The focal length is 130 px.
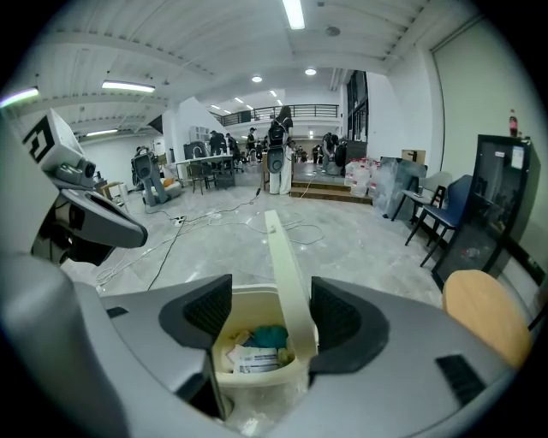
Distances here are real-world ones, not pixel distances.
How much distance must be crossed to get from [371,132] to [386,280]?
3.661m

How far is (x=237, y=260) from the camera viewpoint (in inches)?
36.13

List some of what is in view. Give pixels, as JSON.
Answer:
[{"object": "bin", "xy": [257, 346]}, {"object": "lid", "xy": [286, 257]}]

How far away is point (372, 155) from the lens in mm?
2606

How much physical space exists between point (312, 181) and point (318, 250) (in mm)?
1782

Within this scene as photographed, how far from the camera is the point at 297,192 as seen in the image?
221.8 centimetres

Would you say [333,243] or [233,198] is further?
[233,198]

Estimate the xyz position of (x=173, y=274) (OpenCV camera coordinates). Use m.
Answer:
(-0.719, 0.423, 0.757)

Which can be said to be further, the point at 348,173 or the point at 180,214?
the point at 348,173

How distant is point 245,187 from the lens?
9.770ft

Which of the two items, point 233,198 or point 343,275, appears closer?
point 343,275

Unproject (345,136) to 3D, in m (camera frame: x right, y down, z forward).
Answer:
(3.644, -3.978, 5.350)

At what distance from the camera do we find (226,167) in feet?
10.546

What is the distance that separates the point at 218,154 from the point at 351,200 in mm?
3060

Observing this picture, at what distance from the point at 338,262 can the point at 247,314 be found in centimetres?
77.6

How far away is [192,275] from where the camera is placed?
2.531 ft

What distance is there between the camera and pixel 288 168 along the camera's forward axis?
2.183 m

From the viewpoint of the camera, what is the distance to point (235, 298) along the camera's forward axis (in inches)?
11.82
